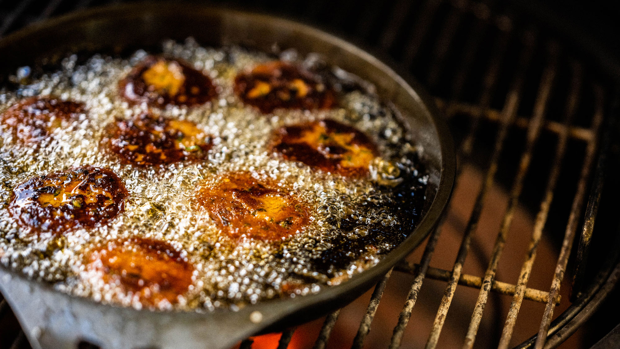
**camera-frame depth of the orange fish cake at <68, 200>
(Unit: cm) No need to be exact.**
37 centimeters.

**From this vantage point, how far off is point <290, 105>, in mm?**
470 millimeters.

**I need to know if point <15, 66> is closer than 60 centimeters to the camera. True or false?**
True.

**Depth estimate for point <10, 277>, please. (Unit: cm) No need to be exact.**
31 centimeters.

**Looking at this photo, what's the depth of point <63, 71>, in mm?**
463 millimeters.

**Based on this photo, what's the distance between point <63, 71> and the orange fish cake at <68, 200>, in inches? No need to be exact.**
5 inches.

